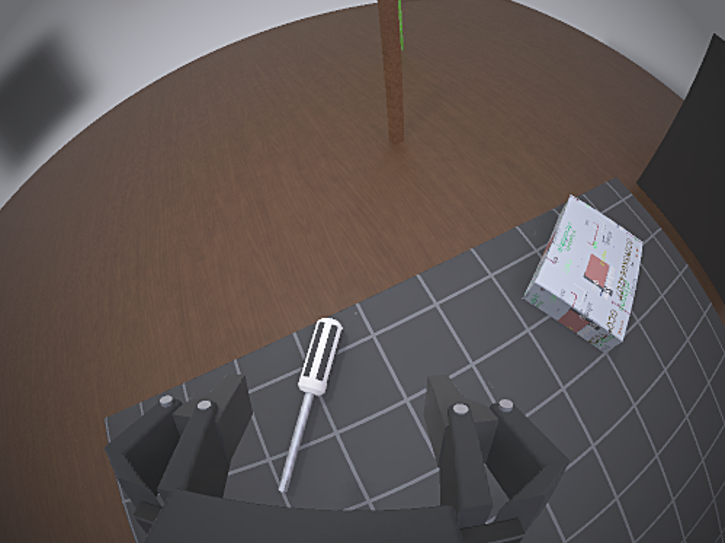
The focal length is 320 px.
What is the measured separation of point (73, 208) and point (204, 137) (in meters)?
1.301

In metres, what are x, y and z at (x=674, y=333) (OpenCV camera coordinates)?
(0.318, 0.055, 0.206)

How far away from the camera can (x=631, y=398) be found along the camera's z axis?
0.188 m

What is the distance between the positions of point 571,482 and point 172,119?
2.932 m

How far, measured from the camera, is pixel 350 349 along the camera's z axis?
0.241 meters

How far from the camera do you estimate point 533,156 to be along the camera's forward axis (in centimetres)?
141.0

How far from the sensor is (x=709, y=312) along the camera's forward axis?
206 millimetres

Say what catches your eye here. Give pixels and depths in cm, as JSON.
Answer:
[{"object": "box", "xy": [587, 275], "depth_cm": 21.7}, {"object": "screwdriver", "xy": [313, 382], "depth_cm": 21.1}]

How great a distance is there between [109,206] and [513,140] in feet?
8.272

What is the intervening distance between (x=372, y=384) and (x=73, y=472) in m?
1.689

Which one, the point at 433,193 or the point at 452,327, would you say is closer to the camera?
the point at 452,327

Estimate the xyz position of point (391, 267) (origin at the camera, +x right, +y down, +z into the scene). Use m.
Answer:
(0.107, -0.014, 1.163)

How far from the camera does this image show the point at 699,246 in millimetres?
979

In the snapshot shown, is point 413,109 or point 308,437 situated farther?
point 413,109

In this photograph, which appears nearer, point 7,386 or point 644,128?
point 7,386

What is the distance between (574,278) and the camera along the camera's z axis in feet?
0.713

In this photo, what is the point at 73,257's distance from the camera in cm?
146.2

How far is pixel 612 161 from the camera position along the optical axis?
1373 mm
